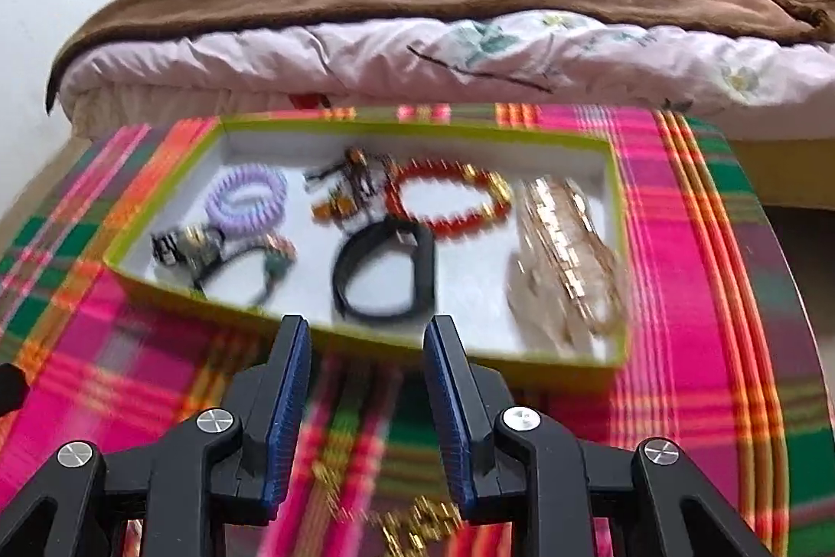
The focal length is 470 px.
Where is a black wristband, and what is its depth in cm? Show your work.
Location: (364, 242)
Opposite edges: (332, 270), (434, 269)
Apparent size = sqrt((434 - 332)^2 + (270 - 269)^2) = 102 px
True size ≈ 5.3 cm
Depth = focal length * true size / apparent size = 470 * 5.3 / 102 = 24.4 cm
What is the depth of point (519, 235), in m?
0.237
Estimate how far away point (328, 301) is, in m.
0.244
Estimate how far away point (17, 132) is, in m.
1.179
